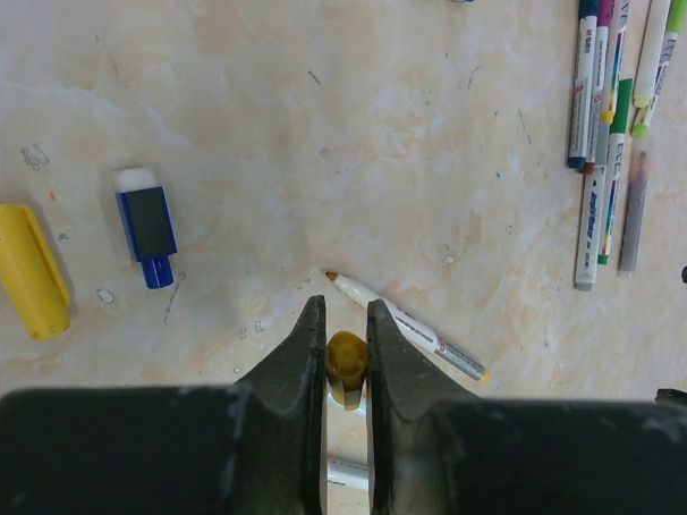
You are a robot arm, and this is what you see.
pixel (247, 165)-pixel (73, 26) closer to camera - pixel (73, 26)
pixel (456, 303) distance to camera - 252 mm
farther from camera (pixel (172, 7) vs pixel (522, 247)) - pixel (522, 247)
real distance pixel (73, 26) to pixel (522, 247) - 257 mm
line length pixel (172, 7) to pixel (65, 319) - 108 mm
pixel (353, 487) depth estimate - 210 mm
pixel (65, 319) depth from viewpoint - 135 mm
